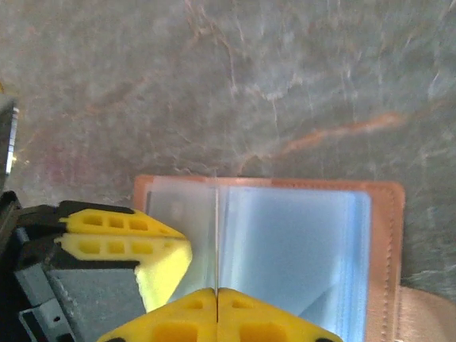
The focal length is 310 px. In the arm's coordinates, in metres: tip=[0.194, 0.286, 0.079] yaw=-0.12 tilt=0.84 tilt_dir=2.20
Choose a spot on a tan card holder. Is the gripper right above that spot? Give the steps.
Tan card holder: pixel (418, 319)
Where the gripper would land: (303, 277)
Error right in the image ~ 0.044 m
Error up in the image ~ -0.013 m
Image right, in the arm's axes = (cos(yaw), sin(yaw)) = (cos(-0.12), sin(-0.12)) = (0.993, -0.120)
Image up, in the arm's axes = (-sin(yaw), cos(yaw)) = (0.120, 0.993)
Move = error right * image right + error up * image up = 0.044 * (0.993, -0.120) + (-0.013) * (0.120, 0.993) = (0.042, -0.018) m
Goal = tip + move = (0.194, 0.286) + (0.042, -0.018) = (0.236, 0.268) m
Distance to move = sqrt(0.042**2 + (-0.018)**2) = 0.046 m
Lined up (within 0.02 m)? 0.046 >= 0.02, so no
